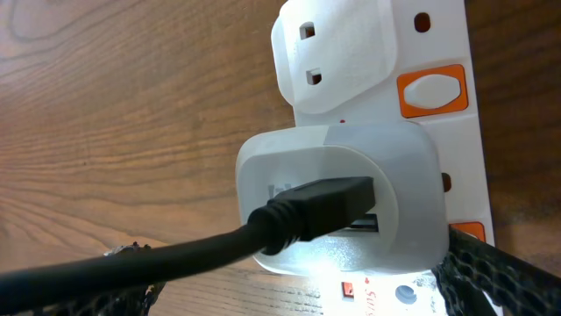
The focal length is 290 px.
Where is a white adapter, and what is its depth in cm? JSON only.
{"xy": [291, 157], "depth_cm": 8.6}
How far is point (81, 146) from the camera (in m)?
0.26
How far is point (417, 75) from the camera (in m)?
0.10
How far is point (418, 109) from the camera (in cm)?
9.7
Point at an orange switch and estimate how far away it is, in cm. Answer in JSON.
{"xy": [450, 71], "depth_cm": 9.4}
